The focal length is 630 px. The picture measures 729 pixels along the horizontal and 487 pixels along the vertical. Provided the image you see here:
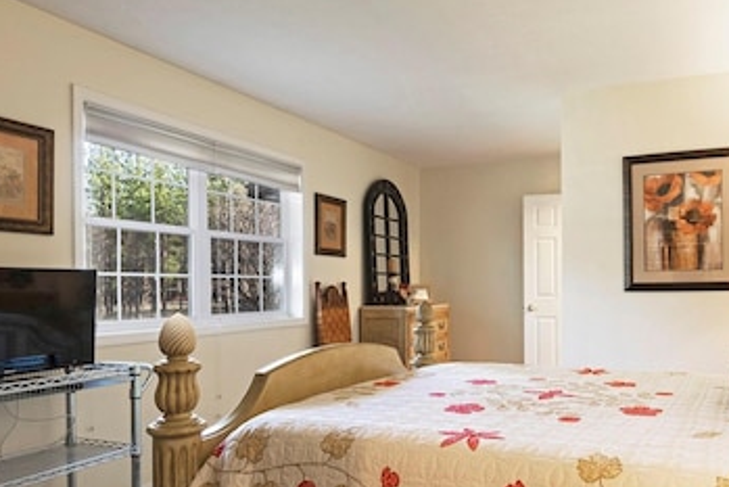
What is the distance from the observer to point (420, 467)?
1.35 metres

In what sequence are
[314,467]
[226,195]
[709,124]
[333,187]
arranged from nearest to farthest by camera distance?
[314,467] < [709,124] < [226,195] < [333,187]

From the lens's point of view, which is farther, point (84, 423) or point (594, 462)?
point (84, 423)

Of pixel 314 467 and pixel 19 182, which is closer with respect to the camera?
pixel 314 467

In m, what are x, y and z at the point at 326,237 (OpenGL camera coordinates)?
(-0.27, 0.04, -5.04)

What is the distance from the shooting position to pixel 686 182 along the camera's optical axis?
3.67 m

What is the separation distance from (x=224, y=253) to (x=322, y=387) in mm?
2347

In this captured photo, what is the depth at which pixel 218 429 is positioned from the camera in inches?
68.5

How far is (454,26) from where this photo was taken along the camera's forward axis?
3071mm

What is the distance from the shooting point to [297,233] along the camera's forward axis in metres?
4.80

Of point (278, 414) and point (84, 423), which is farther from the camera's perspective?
point (84, 423)

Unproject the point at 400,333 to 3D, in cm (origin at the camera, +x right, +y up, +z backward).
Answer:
(32, -77, -530)

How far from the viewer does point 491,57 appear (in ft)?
11.3

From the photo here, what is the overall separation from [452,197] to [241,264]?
8.73ft

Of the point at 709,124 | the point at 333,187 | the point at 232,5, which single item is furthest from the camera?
the point at 333,187

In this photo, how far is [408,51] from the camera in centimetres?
340

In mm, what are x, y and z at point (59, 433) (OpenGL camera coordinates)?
(-1387, -890, -3091)

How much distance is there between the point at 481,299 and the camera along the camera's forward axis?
6165mm

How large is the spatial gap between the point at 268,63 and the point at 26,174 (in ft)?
4.35

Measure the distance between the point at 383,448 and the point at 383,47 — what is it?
243 centimetres

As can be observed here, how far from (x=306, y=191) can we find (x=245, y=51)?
4.92 ft

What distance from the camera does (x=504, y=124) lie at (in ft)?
15.7

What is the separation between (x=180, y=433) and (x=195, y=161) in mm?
2526
